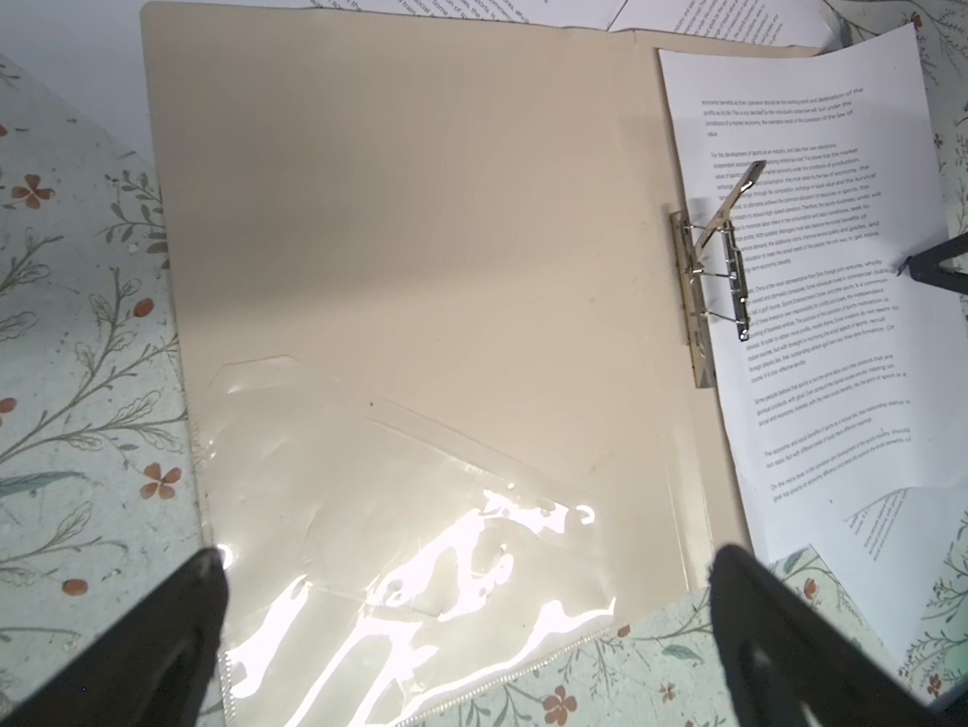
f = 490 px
how far till the fingertips are even with the tan folder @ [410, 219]
[A] 0.082 m [B] 0.167 m [C] 0.339 m
[B]
Would a move to the left bring the gripper in line with the tan folder?
[A] Yes [B] No
[A]
How far above or below the gripper's pointing line does the tan folder sit in the in-hand camera?
up 0.011 m
